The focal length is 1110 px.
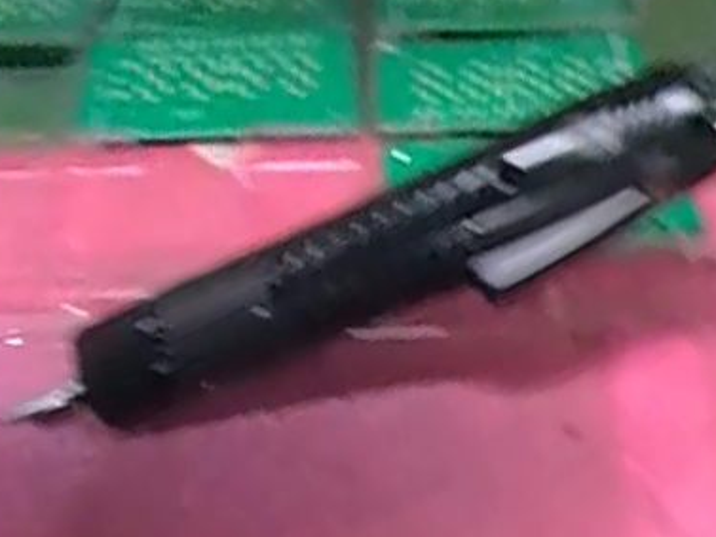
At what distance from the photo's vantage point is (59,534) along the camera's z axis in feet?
1.02

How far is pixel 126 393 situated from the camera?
321mm

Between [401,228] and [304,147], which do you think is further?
[304,147]

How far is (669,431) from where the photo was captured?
32.6 cm

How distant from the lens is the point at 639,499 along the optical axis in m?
0.31

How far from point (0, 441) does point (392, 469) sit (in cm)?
11.8

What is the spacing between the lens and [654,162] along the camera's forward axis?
30.2cm

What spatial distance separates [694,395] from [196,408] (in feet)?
0.49

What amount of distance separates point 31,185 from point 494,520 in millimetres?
217

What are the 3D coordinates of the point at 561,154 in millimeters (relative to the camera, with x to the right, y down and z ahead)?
(57, -32, 308)

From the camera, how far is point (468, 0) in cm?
47.8

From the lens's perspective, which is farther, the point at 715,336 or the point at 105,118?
the point at 105,118

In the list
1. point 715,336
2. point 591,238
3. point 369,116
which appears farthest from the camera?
point 369,116

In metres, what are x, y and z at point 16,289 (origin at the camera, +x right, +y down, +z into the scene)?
(-0.114, 0.007, 0.370)

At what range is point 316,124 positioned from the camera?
42.2 centimetres

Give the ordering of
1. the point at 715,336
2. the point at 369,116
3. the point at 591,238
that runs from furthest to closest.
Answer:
the point at 369,116 → the point at 715,336 → the point at 591,238

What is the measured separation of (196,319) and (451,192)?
8.2 centimetres

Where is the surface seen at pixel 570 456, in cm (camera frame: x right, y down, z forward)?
(6.2, 5.5, 32.3)

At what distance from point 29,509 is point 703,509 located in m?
0.19

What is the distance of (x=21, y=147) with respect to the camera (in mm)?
427

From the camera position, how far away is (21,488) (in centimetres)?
32.2

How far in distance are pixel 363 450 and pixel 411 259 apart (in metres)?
0.06

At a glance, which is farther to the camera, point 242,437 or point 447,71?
point 447,71
